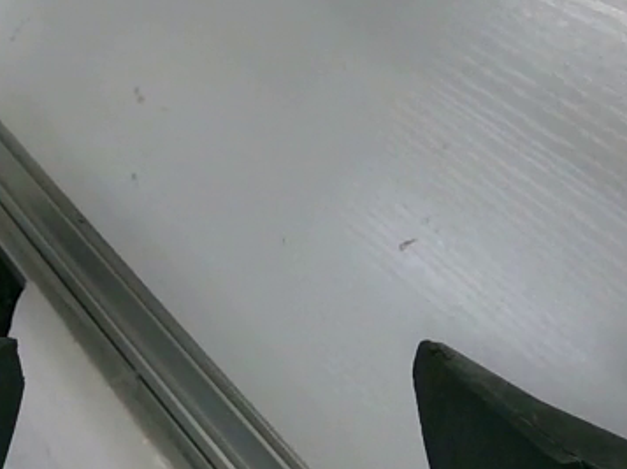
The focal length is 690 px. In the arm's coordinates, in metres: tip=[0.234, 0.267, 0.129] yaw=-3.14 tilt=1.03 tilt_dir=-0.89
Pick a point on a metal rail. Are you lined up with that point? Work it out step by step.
Metal rail: at (192, 397)
Spot straight below the gripper: (474, 294)
Offset right in the picture: about -0.157 m
Offset up in the picture: about -0.076 m
Picture right, in the arm's axes = (cos(yaw), sin(yaw)) = (cos(-3.14), sin(-3.14)) = (-1.000, -0.002)
Picture up, in the arm's axes = (-sin(yaw), cos(yaw)) = (0.002, -1.000)
Move = offset right * picture right + offset up * picture up = -0.157 * (-1.000, -0.002) + (-0.076) * (0.002, -1.000) = (0.157, 0.076) m
Goal = tip + move = (0.234, 0.267) + (0.157, 0.076) = (0.391, 0.343) m
Distance to move = sqrt(0.157^2 + 0.076^2) = 0.174 m
Lined up (within 0.02 m)? 0.174 >= 0.02, so no
